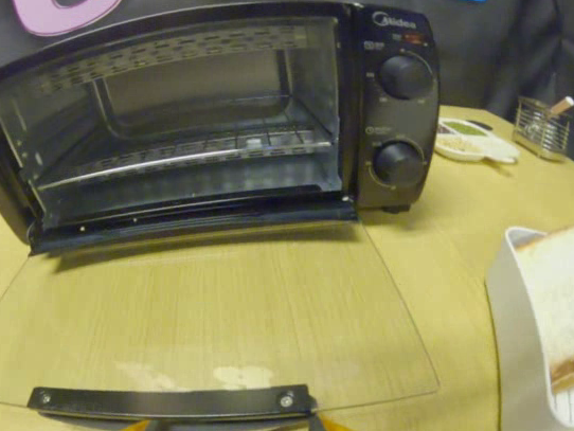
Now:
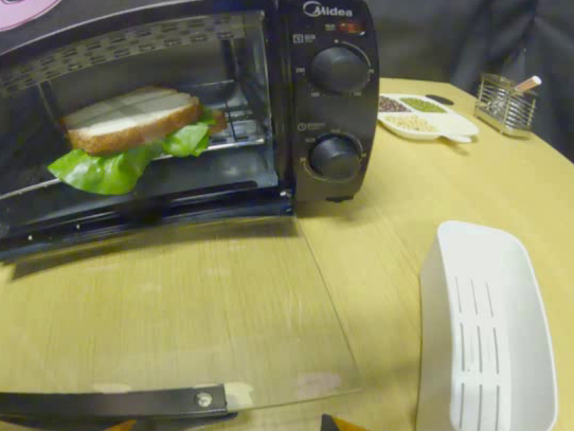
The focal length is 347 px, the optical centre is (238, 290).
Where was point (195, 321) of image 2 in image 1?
[258, 320]
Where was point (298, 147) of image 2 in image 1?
[364, 151]
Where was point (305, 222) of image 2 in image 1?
[366, 229]
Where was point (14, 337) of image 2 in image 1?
[54, 330]
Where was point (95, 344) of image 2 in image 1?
[147, 340]
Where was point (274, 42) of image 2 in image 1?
[345, 48]
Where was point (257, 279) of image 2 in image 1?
[322, 281]
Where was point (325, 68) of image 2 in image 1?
[395, 73]
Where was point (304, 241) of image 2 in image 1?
[366, 247]
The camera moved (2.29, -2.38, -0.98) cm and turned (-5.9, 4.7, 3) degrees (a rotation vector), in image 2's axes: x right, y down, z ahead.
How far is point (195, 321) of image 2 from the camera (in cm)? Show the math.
In image 1: (258, 320)
Lens distortion: small
With the camera's turn undone = (258, 320) rotated by (5.9, -4.7, -3) degrees = (230, 284)
Parallax in y = 284 − 321 = -37 px
Pixels from centre = 284 − 290 = -6 px
Depth = (focal length × move down − pixels from centre × move ahead) / parallax = (347 × (-2.38) − (-6) × (-0.98)) / (-37) = (-825.86 − 5.88) / (-37) = -831.74 / (-37) = 22.5 cm
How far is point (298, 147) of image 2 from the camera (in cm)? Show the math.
In image 1: (364, 151)
Lens distortion: too large to triangulate
Estimated depth ≈ 21.0 cm
